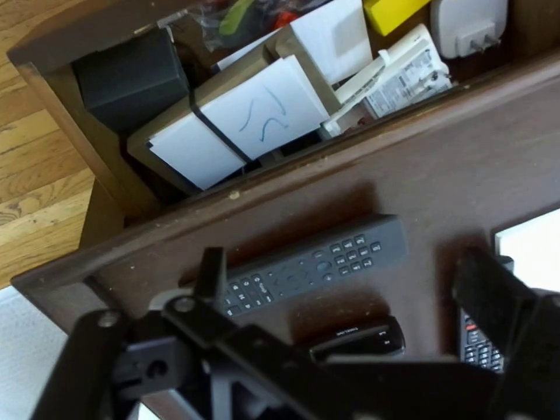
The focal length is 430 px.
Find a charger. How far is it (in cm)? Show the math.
Position in the image: (468, 26)
Opposite edges: (431, 30), (504, 30)
Apparent span = 504 − 431 = 73 px
Physical span ≈ 6.3 cm
Depth = focal length × physical span ÷ apparent span = 430 × 6.3 ÷ 73 = 37.1 cm
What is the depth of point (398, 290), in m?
0.405
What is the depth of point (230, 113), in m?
0.331
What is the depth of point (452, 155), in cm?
32.2
